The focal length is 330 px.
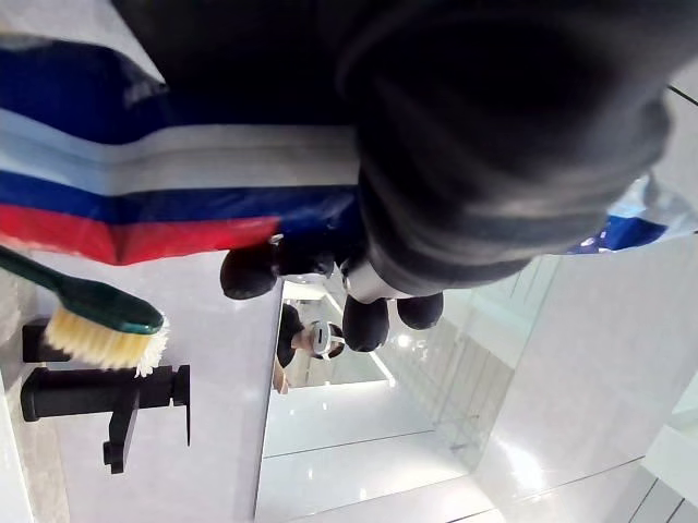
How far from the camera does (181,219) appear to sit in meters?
0.07

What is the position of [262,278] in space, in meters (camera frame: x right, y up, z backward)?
(-0.035, -0.001, -0.121)

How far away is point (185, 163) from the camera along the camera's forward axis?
2.67 inches

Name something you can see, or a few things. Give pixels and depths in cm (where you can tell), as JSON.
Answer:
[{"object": "green-handled toothbrush", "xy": [99, 320]}, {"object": "tube", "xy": [165, 175], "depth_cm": 6.8}]

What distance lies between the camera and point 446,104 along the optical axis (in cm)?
5.0

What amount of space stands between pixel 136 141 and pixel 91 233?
0.02 m

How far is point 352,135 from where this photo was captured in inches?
2.66

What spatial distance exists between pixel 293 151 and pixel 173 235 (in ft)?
0.11

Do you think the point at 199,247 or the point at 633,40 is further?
the point at 199,247

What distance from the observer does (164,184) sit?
0.224 feet

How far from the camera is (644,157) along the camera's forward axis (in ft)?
0.17

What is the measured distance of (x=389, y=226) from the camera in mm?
72

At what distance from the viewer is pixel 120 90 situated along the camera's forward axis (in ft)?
0.18

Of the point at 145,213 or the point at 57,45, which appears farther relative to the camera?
the point at 145,213

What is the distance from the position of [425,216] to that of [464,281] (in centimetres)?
2.5

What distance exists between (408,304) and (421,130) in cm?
8.5

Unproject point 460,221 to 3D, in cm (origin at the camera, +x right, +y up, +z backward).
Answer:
(2.0, 1.0, -6.3)
